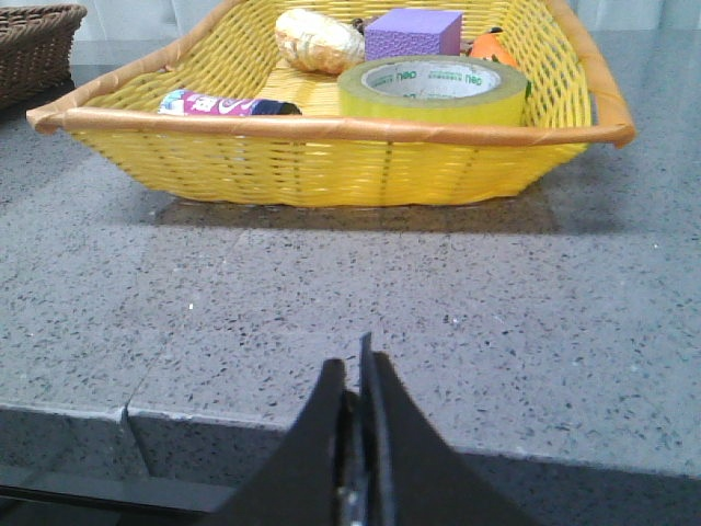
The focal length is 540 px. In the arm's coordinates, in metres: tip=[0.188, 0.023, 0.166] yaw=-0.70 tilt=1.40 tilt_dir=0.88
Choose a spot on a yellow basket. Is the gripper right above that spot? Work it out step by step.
Yellow basket: at (330, 125)
Spot straight below the gripper: below the picture
Offset right in the picture ≈ -0.011 m
Offset up in the picture ≈ 0.162 m
Picture right, in the arm's axes = (cos(yaw), sin(yaw)) = (cos(-0.70), sin(-0.70)) = (0.765, -0.644)
Picture up, in the arm's axes = (-sin(yaw), cos(yaw)) = (0.644, 0.765)
Move = offset right × picture right + offset up × picture up = -0.011 × (0.765, -0.644) + 0.162 × (0.644, 0.765) = (0.096, 0.131) m
Target = tip + move = (0.188, 0.023) + (0.096, 0.131) = (0.284, 0.154) m
Distance to move = √(0.096² + 0.131²) = 0.162 m
Lined up (within 0.02 m)? 0.162 ≥ 0.02, so no
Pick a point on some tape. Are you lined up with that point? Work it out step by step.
Tape: at (433, 90)
Spot straight below the gripper: below the picture
Offset right in the picture ≈ 0.054 m
Offset up in the picture ≈ 0.287 m
Picture right, in the arm's axes = (cos(yaw), sin(yaw)) = (cos(-0.70), sin(-0.70)) = (0.765, -0.644)
Picture up, in the arm's axes = (-sin(yaw), cos(yaw)) = (0.644, 0.765)
Move = offset right × picture right + offset up × picture up = 0.054 × (0.765, -0.644) + 0.287 × (0.644, 0.765) = (0.226, 0.185) m
Target = tip + move = (0.188, 0.023) + (0.226, 0.185) = (0.414, 0.208) m
Distance to move = √(0.226² + 0.185²) = 0.292 m
Lined up (within 0.02 m)? 0.292 ≥ 0.02, so no
